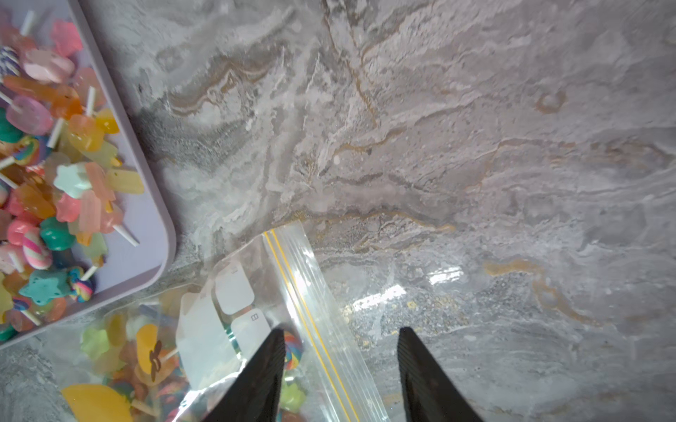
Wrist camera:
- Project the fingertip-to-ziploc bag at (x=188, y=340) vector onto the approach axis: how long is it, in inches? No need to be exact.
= 1
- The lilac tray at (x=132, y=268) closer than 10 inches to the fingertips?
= yes
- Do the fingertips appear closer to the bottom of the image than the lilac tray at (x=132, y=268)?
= yes
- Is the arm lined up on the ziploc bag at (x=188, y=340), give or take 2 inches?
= no
